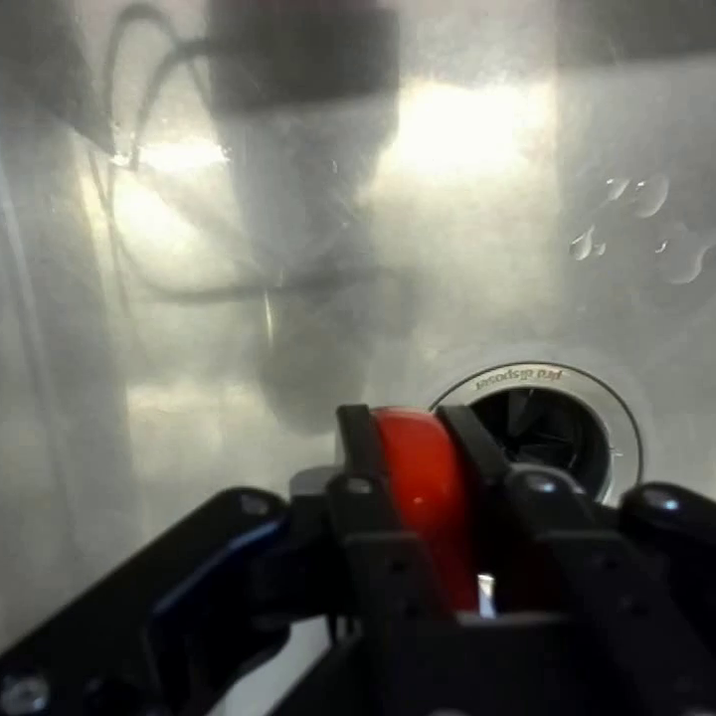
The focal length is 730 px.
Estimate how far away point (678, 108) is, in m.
0.303
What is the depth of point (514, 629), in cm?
9.5
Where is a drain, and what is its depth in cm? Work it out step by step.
Position in the image: (549, 411)
Endpoints: (467, 380), (639, 458)
Size in the image = √((639 - 467)² + (458 - 380)²) = 189 px
Physical size ≈ 9.7 cm
Depth = focal length × physical size / size in the image = 730 × 9.7 / 189 = 37.5 cm
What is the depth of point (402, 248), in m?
0.325
